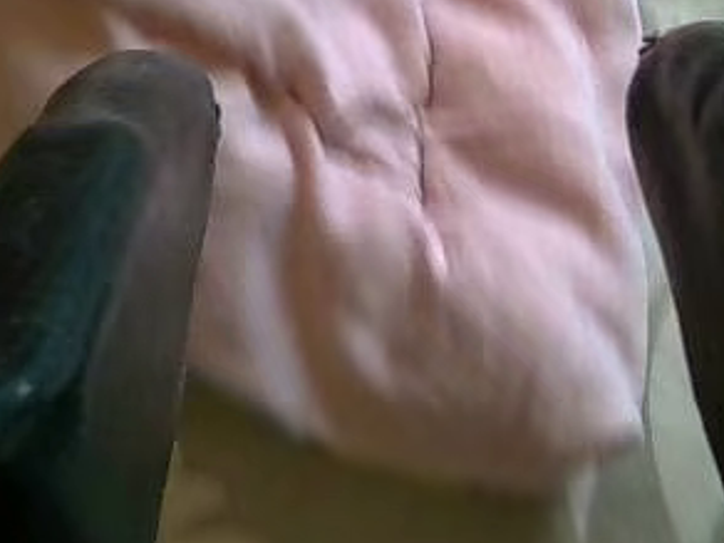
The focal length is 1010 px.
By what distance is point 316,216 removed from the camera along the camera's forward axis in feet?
0.537

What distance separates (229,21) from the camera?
0.158 metres

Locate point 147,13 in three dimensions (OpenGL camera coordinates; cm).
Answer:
(-3.4, 4.1, -15.6)

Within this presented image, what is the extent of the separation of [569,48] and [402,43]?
0.037 meters

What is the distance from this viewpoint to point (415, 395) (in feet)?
0.558

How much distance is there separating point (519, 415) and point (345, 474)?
4.6 centimetres

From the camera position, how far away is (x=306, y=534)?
0.681 feet

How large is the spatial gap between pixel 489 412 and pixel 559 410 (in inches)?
0.46

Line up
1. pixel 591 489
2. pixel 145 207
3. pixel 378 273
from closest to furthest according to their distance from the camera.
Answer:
pixel 145 207 < pixel 378 273 < pixel 591 489

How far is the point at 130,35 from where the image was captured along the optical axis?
15.6 centimetres

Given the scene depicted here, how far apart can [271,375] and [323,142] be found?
41mm

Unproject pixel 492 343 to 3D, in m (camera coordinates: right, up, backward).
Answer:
(0.021, -0.012, -0.166)

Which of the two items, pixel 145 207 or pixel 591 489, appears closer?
pixel 145 207

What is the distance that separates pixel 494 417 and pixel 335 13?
0.074m

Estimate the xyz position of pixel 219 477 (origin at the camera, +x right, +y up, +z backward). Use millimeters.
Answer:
(-29, -41, -207)

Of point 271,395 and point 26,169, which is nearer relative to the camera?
point 26,169

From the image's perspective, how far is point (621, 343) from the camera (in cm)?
17.2

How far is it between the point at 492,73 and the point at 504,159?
18mm

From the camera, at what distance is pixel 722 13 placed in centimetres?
21.0

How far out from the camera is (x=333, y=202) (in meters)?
0.164

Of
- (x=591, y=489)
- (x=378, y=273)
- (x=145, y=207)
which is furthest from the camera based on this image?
(x=591, y=489)

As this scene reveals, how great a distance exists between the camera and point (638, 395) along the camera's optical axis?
0.579 ft

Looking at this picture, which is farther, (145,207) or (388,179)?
(388,179)
